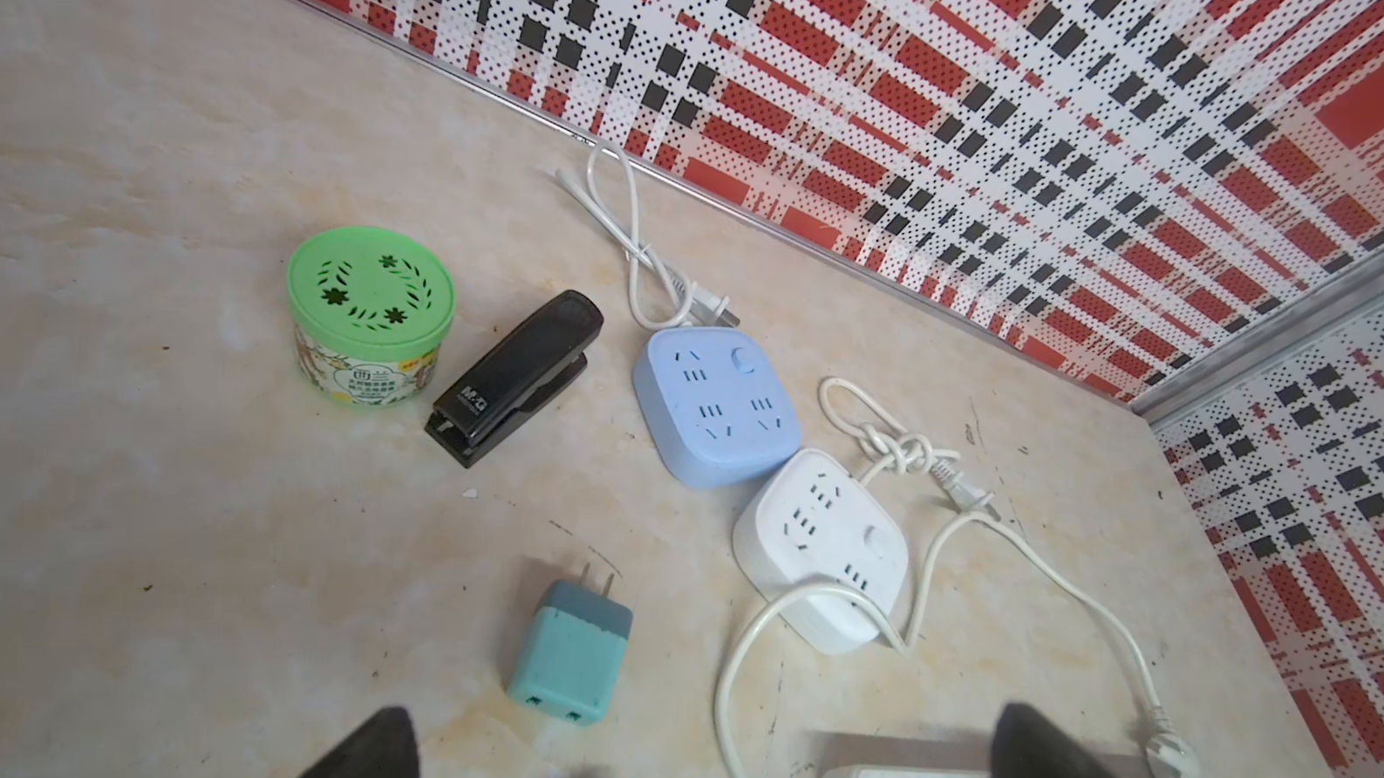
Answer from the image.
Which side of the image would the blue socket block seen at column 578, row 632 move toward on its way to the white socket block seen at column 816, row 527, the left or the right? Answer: Right
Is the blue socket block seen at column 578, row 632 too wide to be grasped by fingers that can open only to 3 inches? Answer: No
